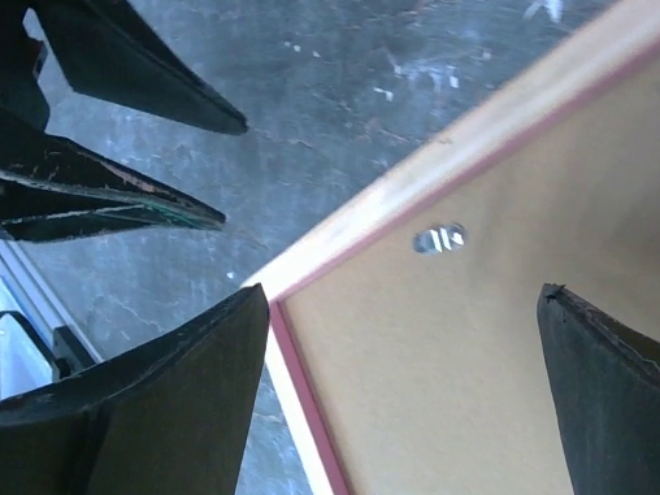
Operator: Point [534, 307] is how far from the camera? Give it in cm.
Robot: About 18.0 cm
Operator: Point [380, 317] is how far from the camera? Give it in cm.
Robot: About 22.4 cm
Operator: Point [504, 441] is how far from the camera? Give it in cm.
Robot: About 19.4 cm
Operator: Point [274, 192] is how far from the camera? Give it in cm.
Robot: About 28.2 cm
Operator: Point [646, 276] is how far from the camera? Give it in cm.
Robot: About 15.1 cm
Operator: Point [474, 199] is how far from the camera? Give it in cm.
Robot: About 18.4 cm
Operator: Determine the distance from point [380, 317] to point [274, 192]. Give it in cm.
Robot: About 9.2 cm
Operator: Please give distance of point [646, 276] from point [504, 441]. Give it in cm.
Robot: About 7.9 cm
